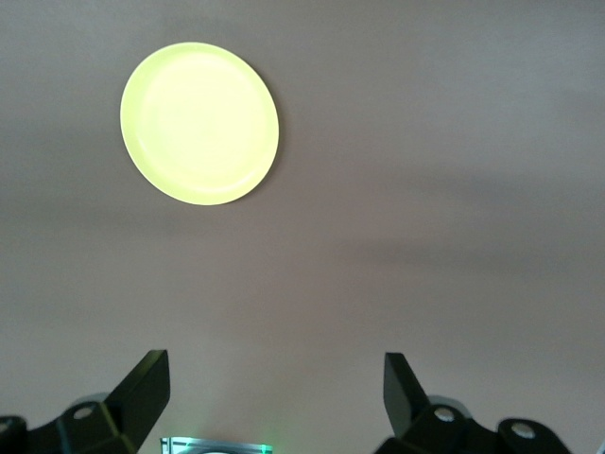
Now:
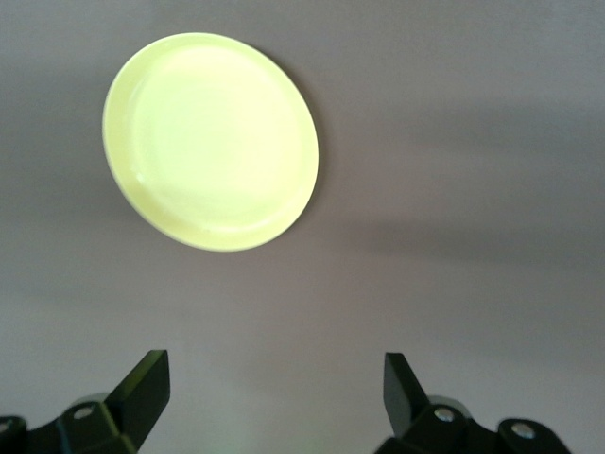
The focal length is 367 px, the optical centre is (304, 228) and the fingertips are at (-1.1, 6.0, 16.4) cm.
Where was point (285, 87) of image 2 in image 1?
[258, 87]
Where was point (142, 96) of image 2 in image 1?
[150, 87]
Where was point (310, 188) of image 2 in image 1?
[269, 163]
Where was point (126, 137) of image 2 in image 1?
[135, 116]
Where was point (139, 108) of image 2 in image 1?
[147, 95]
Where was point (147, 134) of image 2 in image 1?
[152, 114]
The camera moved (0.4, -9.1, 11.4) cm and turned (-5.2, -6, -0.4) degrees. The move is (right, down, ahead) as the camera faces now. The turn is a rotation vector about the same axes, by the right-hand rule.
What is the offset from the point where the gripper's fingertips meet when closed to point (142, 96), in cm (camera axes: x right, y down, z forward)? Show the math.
In image 1: (150, 87)
Lens distortion: small
Corrected for the turn = (150, 87) rotated by (5.2, 6, 0.4) degrees = (189, 53)
Shift in x = 189 − 142 = 47 px
Pixels from centre = 189 − 304 = -115 px
Depth = (focal length × move right − pixels from centre × move ahead) / shift = (367 × 0.4 − (-115) × 11.4) / 47 = (146.8 − (-1311)) / 47 = 1457.8 / 47 = 31.0 cm
Right of the camera ≈ -13.9 cm
Down from the camera ≈ -11.3 cm
Offset = (right, down, depth) − fingertips = (-13.9, -11.3, 31.0) − (-1.1, 6.0, 16.4) = (-12.8, -17.3, 14.6) cm
If I closed now, would that point be between the fingertips? no
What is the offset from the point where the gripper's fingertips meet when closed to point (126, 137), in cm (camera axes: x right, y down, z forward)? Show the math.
In image 1: (135, 116)
Lens distortion: small
Corrected for the turn = (135, 116) rotated by (5.2, 6, 0.4) degrees = (176, 83)
Shift in y = 83 − 137 = -54 px
Pixels from centre = 83 − 228 = -145 px
Depth = (focal length × move down − pixels from centre × move ahead) / shift = (367 × (-9.1) − (-145) × 11.4) / (-54) = (-3339.7 − (-1653)) / (-54) = -1686.7 / (-54) = 31.2 cm
Right of the camera ≈ -15.4 cm
Down from the camera ≈ -7.8 cm
Offset = (right, down, depth) − fingertips = (-15.4, -7.8, 31.2) − (-1.1, 6.0, 16.4) = (-14.3, -13.8, 14.8) cm
If I closed now, would that point be between the fingertips? no
